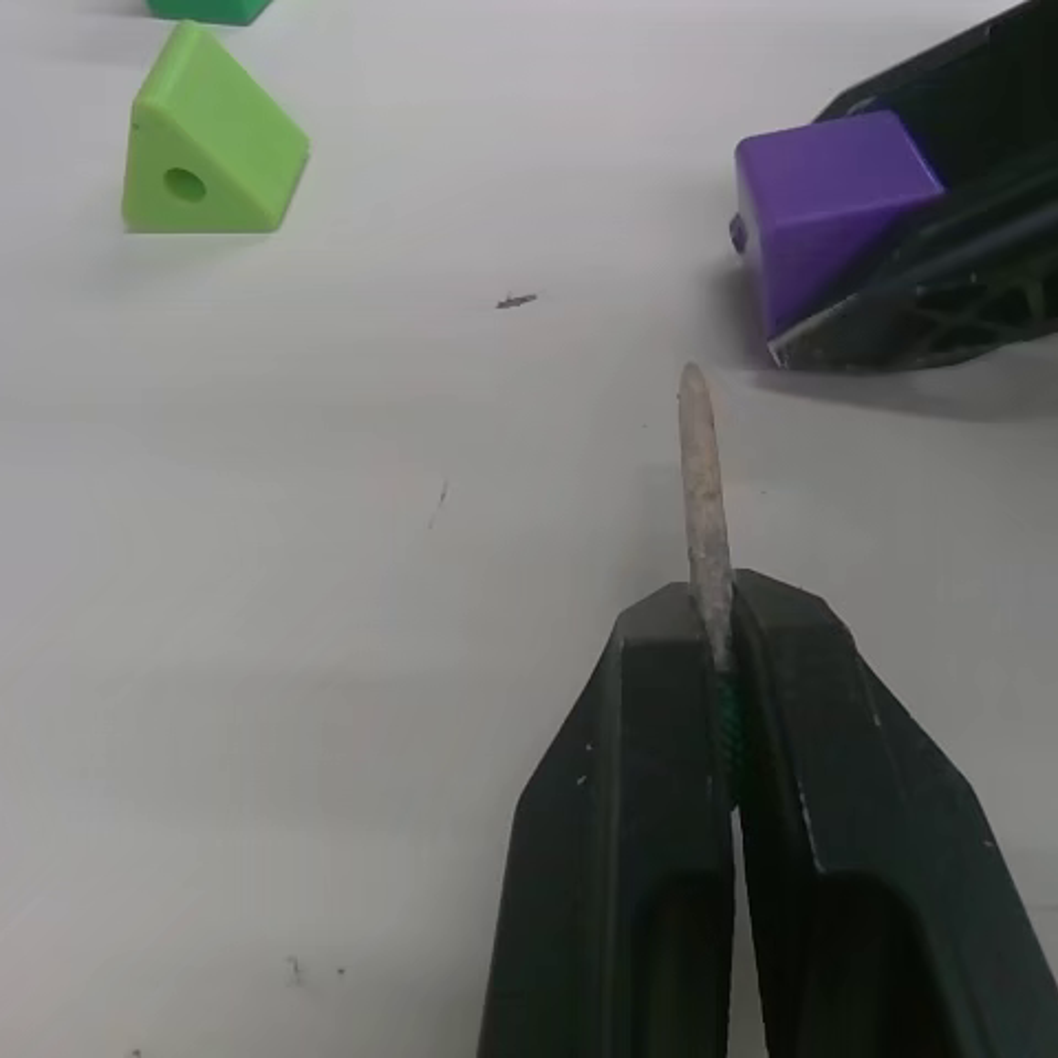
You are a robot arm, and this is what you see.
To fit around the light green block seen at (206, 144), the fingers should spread 1.5 inches.
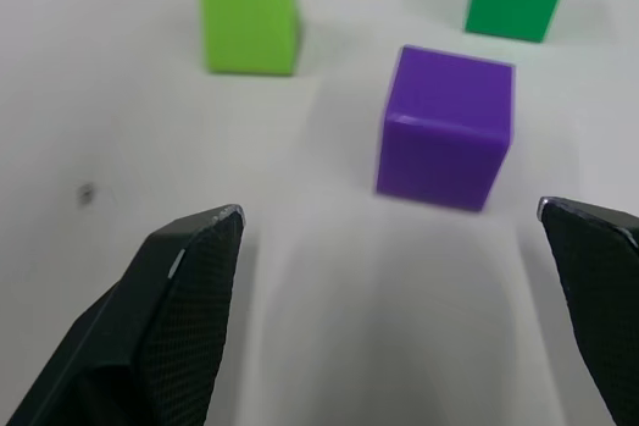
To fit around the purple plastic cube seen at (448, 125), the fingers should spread 1.1 inches.
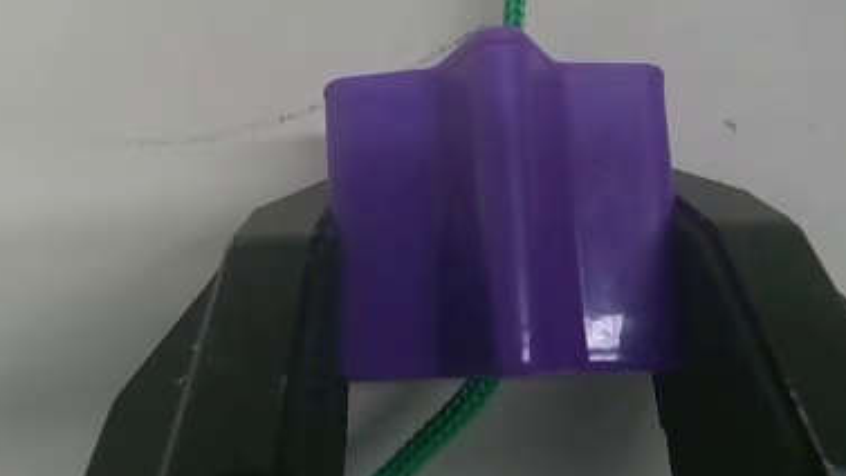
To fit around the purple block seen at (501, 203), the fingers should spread 1.3 inches.
